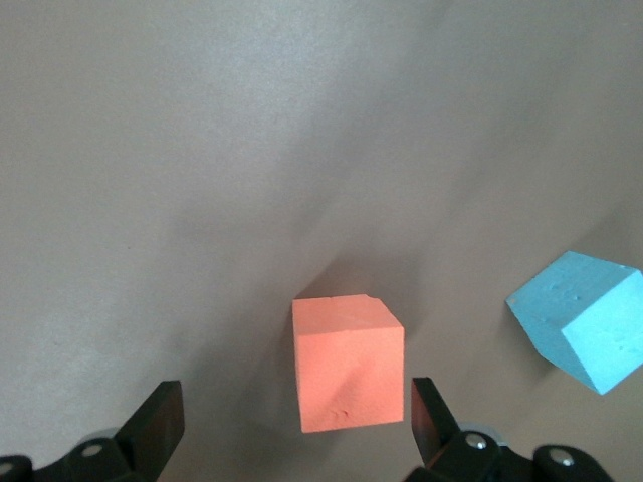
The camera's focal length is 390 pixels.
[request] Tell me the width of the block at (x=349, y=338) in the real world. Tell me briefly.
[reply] About 61 millimeters, judging by the image.
